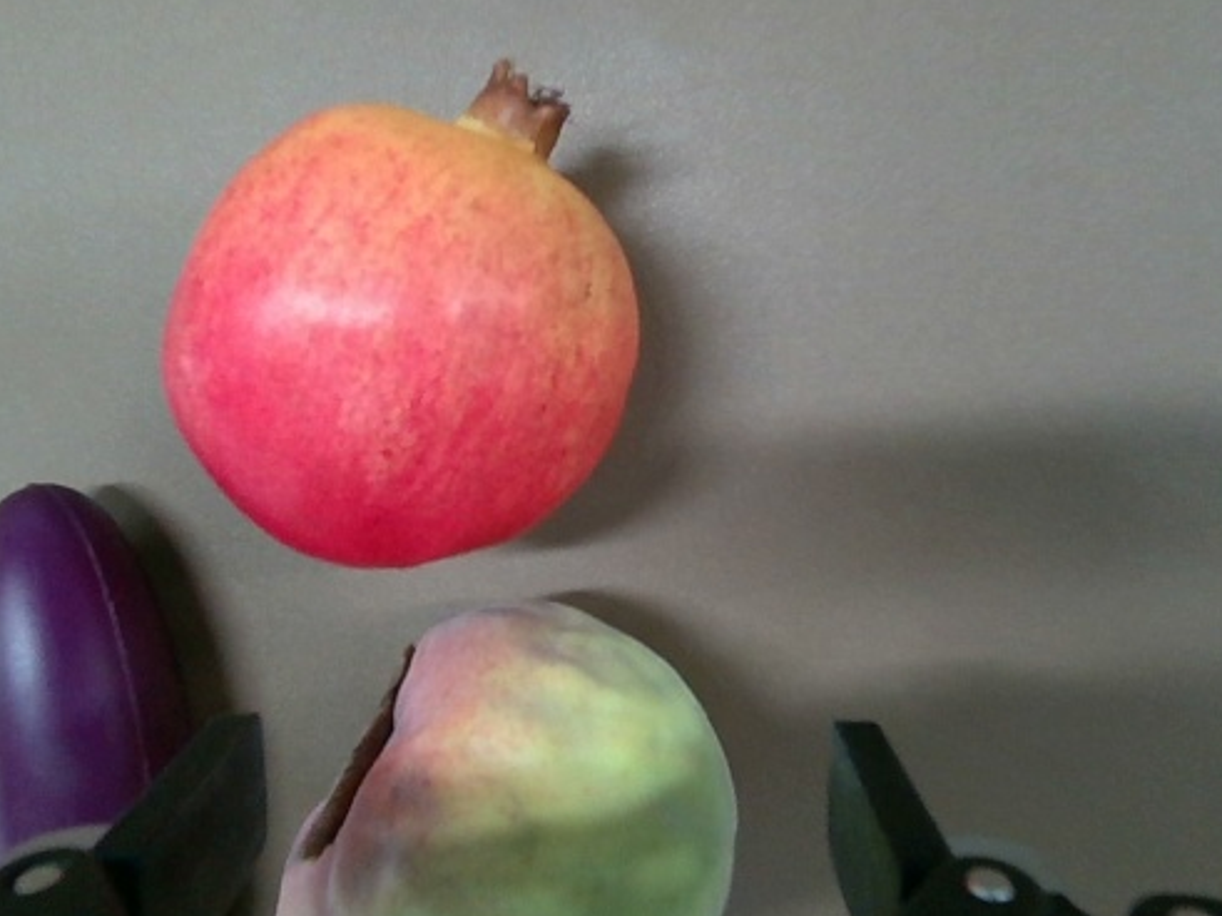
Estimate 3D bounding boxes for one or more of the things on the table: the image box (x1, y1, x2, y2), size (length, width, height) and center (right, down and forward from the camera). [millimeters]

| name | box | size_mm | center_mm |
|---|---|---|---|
| red pomegranate | [162, 62, 640, 568] | [71, 68, 70] | [-29, -21, 168] |

